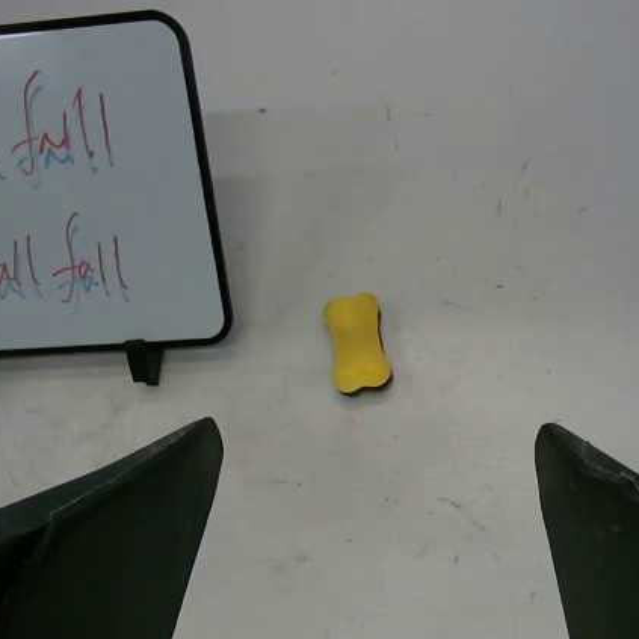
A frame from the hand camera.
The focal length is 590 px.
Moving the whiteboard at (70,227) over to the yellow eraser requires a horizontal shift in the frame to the right.
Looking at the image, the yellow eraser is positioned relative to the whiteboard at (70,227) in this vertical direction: down.
